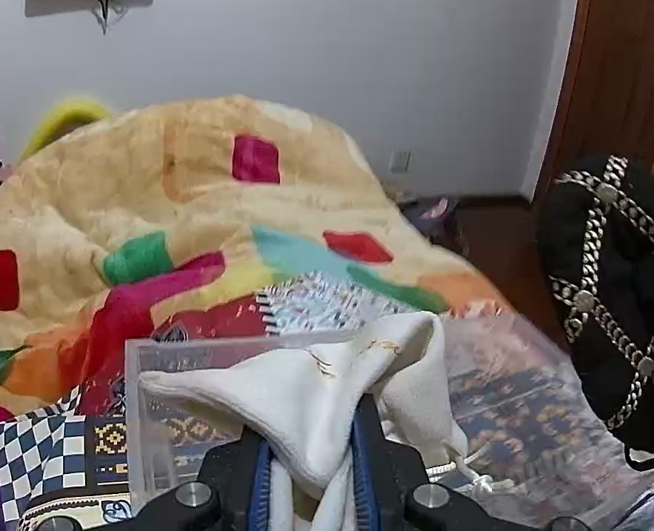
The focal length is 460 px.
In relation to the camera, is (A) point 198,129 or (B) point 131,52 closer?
(A) point 198,129

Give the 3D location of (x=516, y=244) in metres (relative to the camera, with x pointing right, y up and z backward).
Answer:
(0.875, 0.108, -1.979)

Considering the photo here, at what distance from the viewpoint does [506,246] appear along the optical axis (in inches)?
76.73

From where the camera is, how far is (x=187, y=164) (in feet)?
2.252

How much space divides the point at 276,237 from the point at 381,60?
1.359 m

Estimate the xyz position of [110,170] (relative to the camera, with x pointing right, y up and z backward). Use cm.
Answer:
(-33.7, 15.3, -64.8)

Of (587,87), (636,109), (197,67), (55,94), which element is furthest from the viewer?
(587,87)

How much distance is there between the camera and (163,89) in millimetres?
1363

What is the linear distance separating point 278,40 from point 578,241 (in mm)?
1519

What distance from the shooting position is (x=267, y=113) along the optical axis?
2.625 ft

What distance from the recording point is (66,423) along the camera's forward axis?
24.6cm

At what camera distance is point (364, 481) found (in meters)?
0.085

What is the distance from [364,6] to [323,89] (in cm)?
36.1

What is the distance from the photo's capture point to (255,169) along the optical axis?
0.734 m

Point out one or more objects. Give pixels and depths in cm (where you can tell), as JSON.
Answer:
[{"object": "white cloth", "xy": [315, 401], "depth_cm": 11.3}, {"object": "clear plastic bin", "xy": [155, 409]}, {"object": "wooden door", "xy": [633, 9], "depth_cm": 145.6}]

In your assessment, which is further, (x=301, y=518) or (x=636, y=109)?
(x=636, y=109)

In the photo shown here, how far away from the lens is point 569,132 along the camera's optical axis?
1980 millimetres

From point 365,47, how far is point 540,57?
100.1 cm
